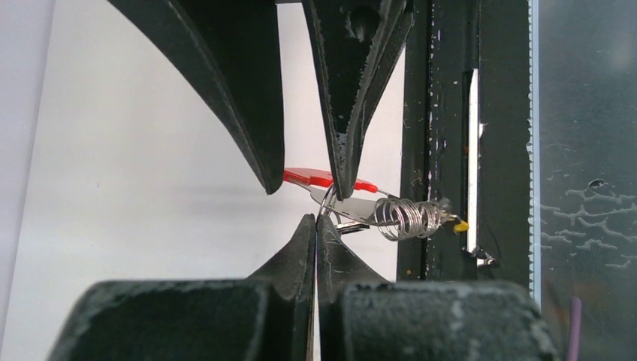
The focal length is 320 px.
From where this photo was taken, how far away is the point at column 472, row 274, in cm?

39.4

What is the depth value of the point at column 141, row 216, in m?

0.542

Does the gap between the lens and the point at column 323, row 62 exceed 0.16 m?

No

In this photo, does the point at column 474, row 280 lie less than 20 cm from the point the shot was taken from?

No

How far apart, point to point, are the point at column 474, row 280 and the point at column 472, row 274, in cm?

0.7

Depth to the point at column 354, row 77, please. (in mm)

86

